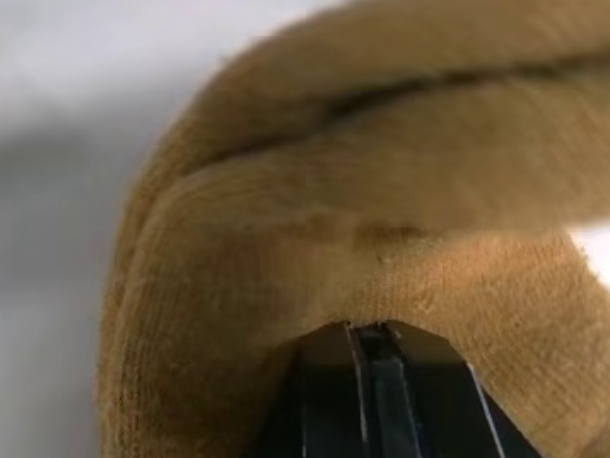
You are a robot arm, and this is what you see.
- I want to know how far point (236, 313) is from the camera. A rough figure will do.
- 73 millimetres
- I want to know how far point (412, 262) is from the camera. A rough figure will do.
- 96 millimetres
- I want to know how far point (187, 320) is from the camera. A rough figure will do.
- 71 millimetres
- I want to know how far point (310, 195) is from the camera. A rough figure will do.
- 65 millimetres
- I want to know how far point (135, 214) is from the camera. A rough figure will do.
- 72 millimetres
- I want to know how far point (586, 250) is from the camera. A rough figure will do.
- 103 millimetres
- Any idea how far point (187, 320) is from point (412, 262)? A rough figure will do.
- 38 millimetres
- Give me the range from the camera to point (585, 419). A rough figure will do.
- 95 millimetres
